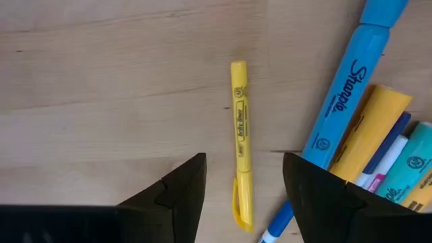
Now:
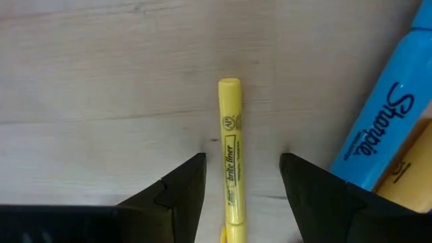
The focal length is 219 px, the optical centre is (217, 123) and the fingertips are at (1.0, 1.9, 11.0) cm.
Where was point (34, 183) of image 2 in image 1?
[88, 151]
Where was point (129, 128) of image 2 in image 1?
[165, 102]
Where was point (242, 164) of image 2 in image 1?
[248, 124]
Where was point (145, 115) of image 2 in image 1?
[176, 91]
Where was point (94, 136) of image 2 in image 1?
[138, 110]
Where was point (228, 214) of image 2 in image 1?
[238, 164]
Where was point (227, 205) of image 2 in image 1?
[237, 157]
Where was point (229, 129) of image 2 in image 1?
[239, 96]
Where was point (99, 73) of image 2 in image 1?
[143, 61]
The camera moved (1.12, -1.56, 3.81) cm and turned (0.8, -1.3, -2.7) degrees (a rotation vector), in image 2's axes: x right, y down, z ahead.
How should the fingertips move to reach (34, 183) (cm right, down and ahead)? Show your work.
Same point in image 1: (88, 151)
Lens distortion: small
With the camera's turn undone = (88, 151) rotated by (-0.8, 1.3, 2.7) degrees = (93, 148)
Disparity in x = 93 - 34 = 59 px
Pixels from centre = 93 - 217 = -124 px
Depth = (focal length · move right - pixels from centre · move ahead) / disparity = (219 · 1.12 - (-124) · 3.81) / 59 = (245.28 - (-472.44)) / 59 = 717.72 / 59 = 12.2 cm
Right of the camera ≈ -10.4 cm
Down from the camera ≈ 3.4 cm
From the fingertips = (right, down, depth) - fingertips = (-10.4, 3.4, 12.2) - (1.0, 1.9, 11.0) = (-11.4, 1.5, 1.2) cm
Would the fingertips close on that exact spot? no
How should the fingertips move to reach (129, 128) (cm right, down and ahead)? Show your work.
Same point in image 1: (165, 102)
Lens distortion: small
With the camera's turn undone = (165, 102) rotated by (-0.8, 1.3, 2.7) degrees = (171, 103)
Disparity in x = 171 - 129 = 42 px
Pixels from centre = 171 - 217 = -46 px
Depth = (focal length · move right - pixels from centre · move ahead) / disparity = (219 · 1.12 - (-46) · 3.81) / 42 = (245.28 - (-175.26)) / 42 = 420.54 / 42 = 10.0 cm
Right of the camera = (x - centre x) · depth / focal length = (129 - 217) · 10.0 / 219 = -4.0 cm
Down from the camera = (y - centre y) · depth / focal length = (128 - 123) · 10.0 / 219 = 0.2 cm
From the fingertips = (right, down, depth) - fingertips = (-4.0, 0.2, 10.0) - (1.0, 1.9, 11.0) = (-5.0, -1.7, -1.0) cm
Would the fingertips close on that exact spot? no
